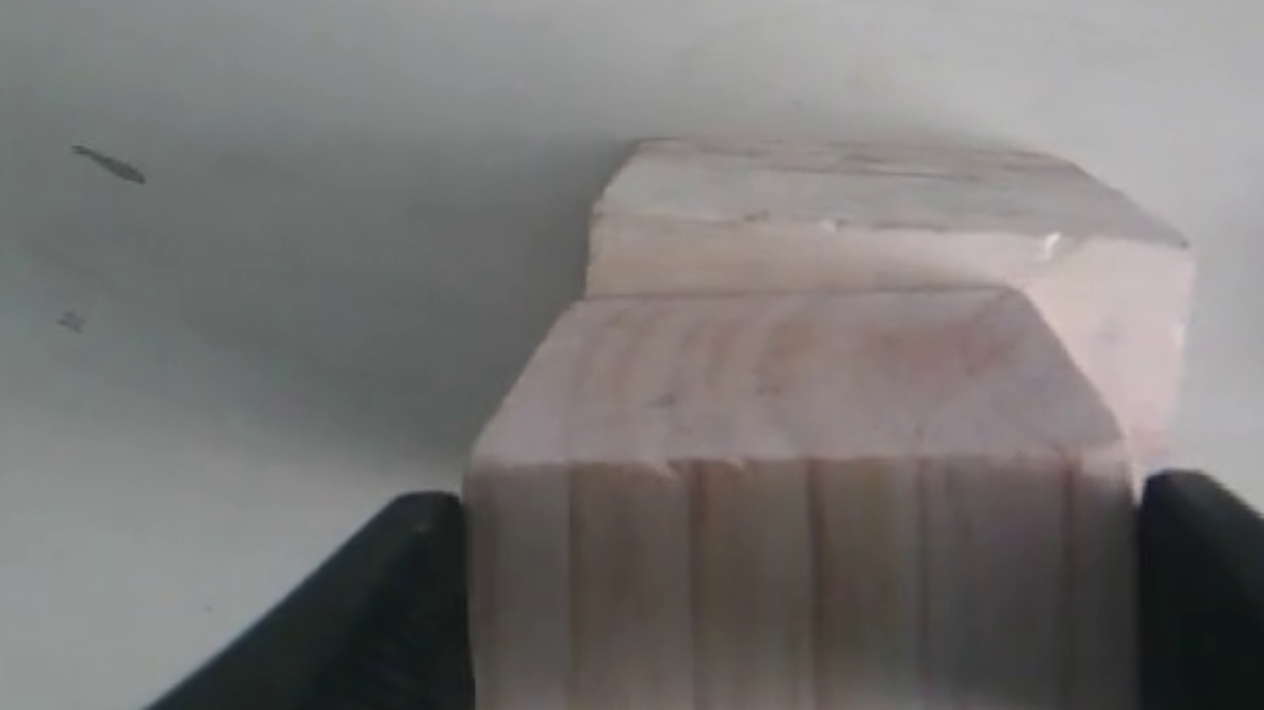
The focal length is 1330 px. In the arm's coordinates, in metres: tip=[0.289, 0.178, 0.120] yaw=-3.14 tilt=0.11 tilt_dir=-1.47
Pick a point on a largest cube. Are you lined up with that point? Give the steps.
Largest cube: at (879, 222)
Where the gripper would land: (796, 587)
Offset right in the picture ~ 0.011 m
Offset up in the picture ~ 0.018 m
Picture right, in the arm's axes = (cos(yaw), sin(yaw)) = (cos(-3.14), sin(-3.14)) = (-1.000, -0.002)
Picture up, in the arm's axes = (-sin(yaw), cos(yaw)) = (0.002, -1.000)
Move = offset right * picture right + offset up * picture up = 0.011 * (-1.000, -0.002) + 0.018 * (0.002, -1.000) = (-0.011, -0.018) m
Goal = tip + move = (0.289, 0.178) + (-0.011, -0.018) = (0.278, 0.160) m
Length of the move = sqrt((-0.011)**2 + (-0.018)**2) = 0.021 m
Lined up (within 0.02 m)? 0.021 >= 0.02, so no
